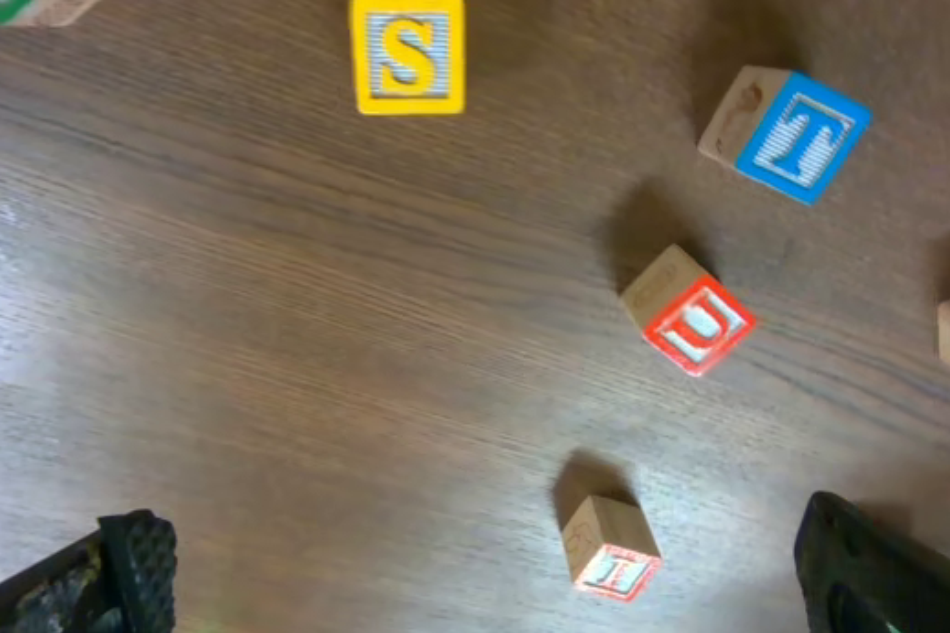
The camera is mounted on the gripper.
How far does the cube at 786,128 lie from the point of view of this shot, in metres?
Looks like 0.174 metres.
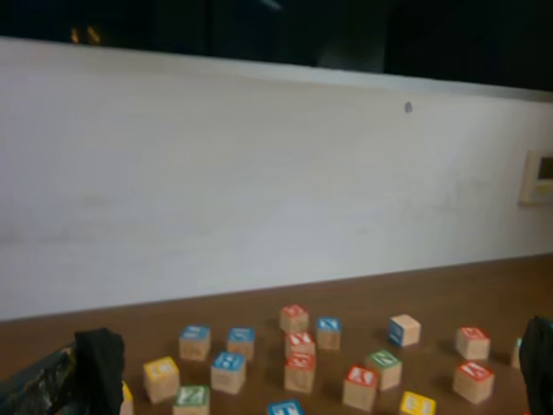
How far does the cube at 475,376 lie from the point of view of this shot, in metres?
Looks like 0.429 metres.
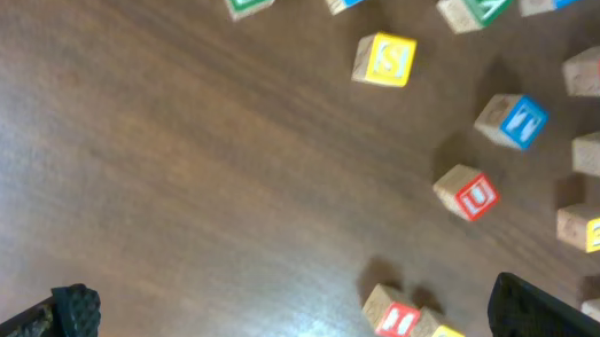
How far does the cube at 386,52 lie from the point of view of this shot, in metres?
Looks like 0.252 metres.
